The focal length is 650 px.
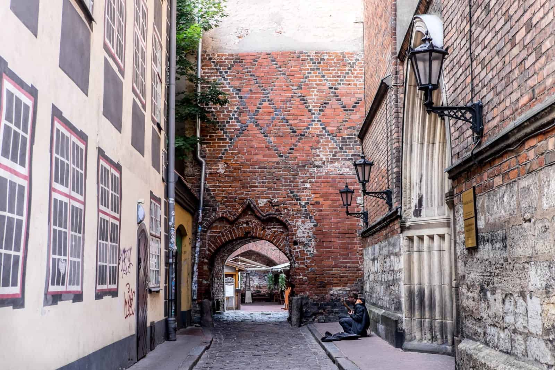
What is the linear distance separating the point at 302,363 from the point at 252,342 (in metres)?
3.69

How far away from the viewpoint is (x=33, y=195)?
524 centimetres

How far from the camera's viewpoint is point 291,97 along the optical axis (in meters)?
18.4

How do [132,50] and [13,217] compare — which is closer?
[13,217]

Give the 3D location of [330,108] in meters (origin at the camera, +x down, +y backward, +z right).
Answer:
(-2.18, -18.33, 1.51)

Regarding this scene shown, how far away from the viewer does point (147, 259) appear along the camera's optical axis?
10906 mm

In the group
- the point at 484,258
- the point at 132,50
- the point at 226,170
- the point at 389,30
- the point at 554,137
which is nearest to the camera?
the point at 554,137

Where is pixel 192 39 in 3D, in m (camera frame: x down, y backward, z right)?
(-3.97, -17.62, -2.32)

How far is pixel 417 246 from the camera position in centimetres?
1055

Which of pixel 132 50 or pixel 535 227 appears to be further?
pixel 132 50

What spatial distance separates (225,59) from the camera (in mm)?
18609

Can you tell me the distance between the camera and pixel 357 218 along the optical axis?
17.8 metres

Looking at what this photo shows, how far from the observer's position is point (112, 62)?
830 centimetres

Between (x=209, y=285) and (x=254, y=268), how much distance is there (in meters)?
16.8

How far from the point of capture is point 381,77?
1424cm

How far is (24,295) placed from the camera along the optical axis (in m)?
5.05

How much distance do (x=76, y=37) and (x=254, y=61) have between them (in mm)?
12304

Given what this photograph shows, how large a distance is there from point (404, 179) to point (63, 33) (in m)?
6.59

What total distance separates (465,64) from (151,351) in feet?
22.8

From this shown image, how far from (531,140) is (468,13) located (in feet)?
7.83

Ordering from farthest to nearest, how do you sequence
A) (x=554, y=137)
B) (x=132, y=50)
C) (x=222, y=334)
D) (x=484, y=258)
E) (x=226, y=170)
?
(x=226, y=170) > (x=222, y=334) > (x=132, y=50) > (x=484, y=258) > (x=554, y=137)

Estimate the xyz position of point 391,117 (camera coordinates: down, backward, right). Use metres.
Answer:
(-1.24, -11.82, 2.09)

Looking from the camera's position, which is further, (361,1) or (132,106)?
(361,1)
